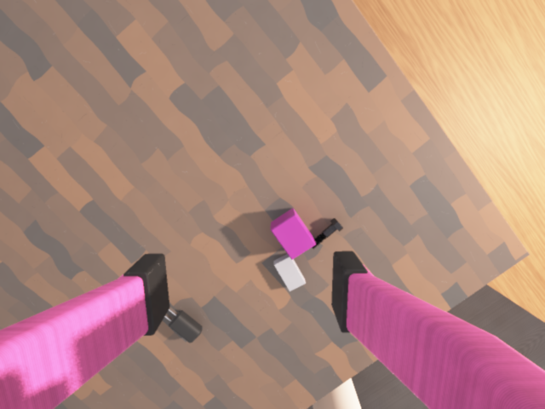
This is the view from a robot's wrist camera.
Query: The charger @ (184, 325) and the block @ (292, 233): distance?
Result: 8.8 inches
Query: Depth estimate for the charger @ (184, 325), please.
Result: 17.8 inches
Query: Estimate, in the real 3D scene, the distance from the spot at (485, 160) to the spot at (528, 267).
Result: 18.5 inches
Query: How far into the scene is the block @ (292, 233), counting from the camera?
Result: 15.8 inches
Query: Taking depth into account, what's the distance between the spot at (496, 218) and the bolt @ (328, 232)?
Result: 9.9 inches
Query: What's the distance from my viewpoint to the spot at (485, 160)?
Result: 42.3 inches
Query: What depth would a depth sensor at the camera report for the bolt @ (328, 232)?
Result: 16.9 inches
